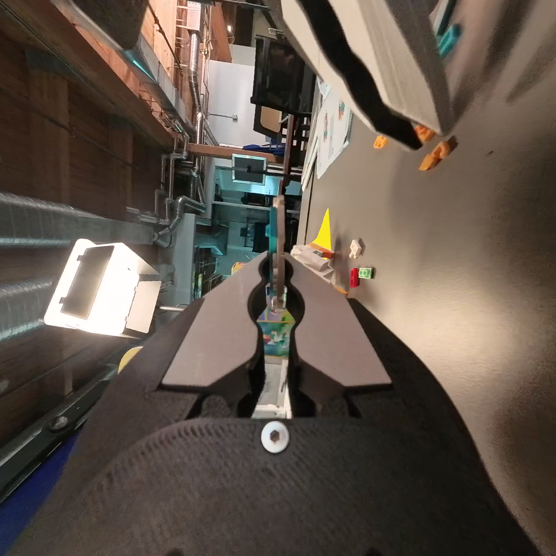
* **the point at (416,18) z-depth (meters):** 0.075
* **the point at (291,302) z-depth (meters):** 0.108
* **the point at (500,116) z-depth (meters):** 0.085
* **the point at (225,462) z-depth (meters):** 0.046
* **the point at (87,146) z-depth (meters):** 3.283
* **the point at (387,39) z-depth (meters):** 0.079
